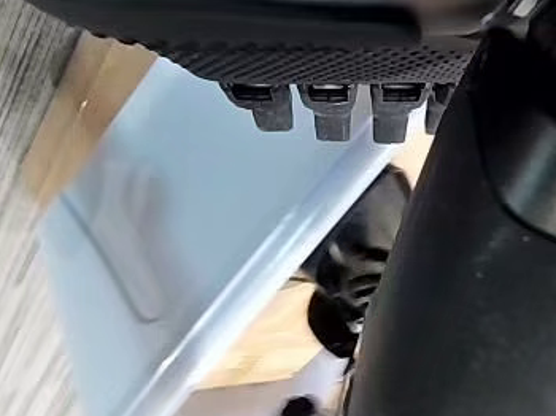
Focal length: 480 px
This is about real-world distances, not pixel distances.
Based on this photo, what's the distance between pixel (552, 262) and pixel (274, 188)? Taking depth into account, pixel (552, 262) and pixel (274, 188) are 31.8 centimetres apart.
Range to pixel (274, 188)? From where the picture was taken, pixel (274, 188) is about 36.7 centimetres away.
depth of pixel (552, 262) Relative to the camera, pixel (552, 262) sits at a depth of 5.2 centimetres.
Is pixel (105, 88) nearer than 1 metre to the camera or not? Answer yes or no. yes
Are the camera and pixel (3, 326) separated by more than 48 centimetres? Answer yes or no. yes
